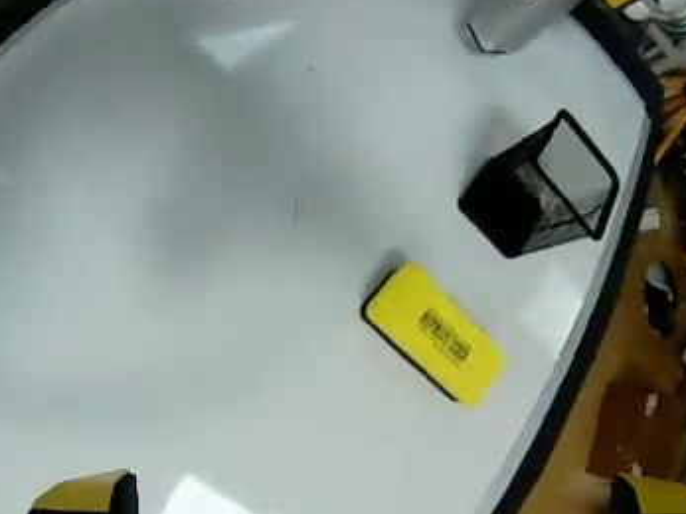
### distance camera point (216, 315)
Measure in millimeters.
The distance between the lens and point (216, 315) is 260 millimeters.

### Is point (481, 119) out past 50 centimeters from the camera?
no

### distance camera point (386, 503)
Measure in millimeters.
The distance between the lens and point (386, 503) is 264 millimeters.

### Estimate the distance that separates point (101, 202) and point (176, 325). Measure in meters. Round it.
Point (101, 202) and point (176, 325) sit about 0.10 meters from each other.

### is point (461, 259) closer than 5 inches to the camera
no

